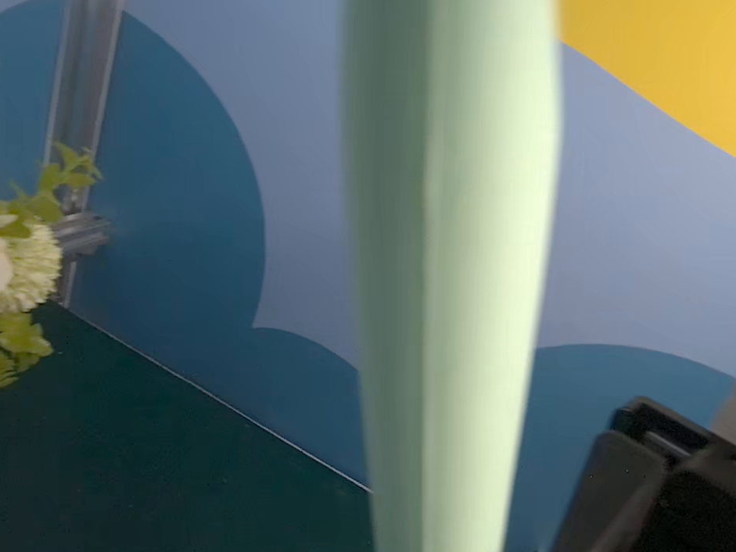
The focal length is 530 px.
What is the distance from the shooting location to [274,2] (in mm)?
534

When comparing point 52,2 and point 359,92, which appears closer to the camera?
point 359,92

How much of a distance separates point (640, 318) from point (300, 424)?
418 millimetres

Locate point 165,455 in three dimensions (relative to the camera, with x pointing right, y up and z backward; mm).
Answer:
(-203, -175, -550)

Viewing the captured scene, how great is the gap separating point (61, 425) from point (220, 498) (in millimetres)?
163

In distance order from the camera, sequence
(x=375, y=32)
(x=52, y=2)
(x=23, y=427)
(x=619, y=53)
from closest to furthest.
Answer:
(x=375, y=32) → (x=619, y=53) → (x=23, y=427) → (x=52, y=2)

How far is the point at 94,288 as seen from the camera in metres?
0.68

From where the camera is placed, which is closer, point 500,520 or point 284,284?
point 500,520

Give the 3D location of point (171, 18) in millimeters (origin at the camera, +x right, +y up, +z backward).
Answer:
(-186, 231, -563)

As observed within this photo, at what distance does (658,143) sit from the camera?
1.567 ft

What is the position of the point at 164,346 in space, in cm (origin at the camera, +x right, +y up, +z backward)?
(-24.6, -8.7, -67.9)

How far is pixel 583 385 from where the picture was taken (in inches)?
22.07

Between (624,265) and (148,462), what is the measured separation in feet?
1.68

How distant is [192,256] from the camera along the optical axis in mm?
635

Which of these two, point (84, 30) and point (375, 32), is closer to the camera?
point (375, 32)

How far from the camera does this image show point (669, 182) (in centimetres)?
48.4

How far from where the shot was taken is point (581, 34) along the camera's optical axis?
1.545 ft

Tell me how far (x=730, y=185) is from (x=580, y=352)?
20.9cm

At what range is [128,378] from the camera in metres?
0.61

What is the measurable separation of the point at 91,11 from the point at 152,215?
19.2cm

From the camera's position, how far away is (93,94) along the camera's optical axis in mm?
617

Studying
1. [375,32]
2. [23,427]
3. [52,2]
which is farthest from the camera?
[52,2]

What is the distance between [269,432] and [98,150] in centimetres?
35.0
